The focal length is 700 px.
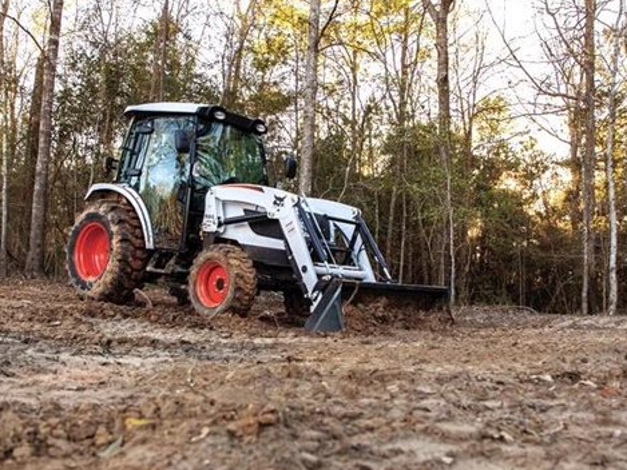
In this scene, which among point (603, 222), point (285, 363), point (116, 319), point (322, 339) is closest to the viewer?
point (285, 363)

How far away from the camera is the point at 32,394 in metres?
3.38

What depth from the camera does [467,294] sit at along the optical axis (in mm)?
19506

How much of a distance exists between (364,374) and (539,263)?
18074mm

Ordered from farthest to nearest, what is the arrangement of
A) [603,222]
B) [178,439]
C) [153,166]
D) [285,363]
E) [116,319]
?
[603,222]
[153,166]
[116,319]
[285,363]
[178,439]

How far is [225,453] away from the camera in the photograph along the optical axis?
7.69ft

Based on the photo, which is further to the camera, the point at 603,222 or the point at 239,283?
the point at 603,222

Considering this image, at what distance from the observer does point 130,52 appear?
19.0 metres

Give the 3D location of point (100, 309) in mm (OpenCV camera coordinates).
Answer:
(-2258, 790, 7451)

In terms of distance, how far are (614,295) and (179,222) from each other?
8.06 m

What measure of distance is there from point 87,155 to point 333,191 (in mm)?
6890

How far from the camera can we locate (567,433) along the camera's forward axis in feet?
9.37

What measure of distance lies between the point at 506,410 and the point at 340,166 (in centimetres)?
1652

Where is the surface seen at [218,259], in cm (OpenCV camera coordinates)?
(-96, 25, 711)

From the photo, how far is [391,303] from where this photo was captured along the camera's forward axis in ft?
23.4

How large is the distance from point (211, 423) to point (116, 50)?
17.9 metres

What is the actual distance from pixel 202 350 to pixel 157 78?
14.0 metres

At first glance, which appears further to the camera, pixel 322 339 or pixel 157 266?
pixel 157 266

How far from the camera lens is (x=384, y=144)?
1897 cm

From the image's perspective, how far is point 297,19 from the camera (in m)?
19.8

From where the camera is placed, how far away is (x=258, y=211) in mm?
7434

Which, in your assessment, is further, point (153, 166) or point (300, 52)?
point (300, 52)

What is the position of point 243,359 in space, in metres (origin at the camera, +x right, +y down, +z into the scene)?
(-0.46, 0.84, 4.65)
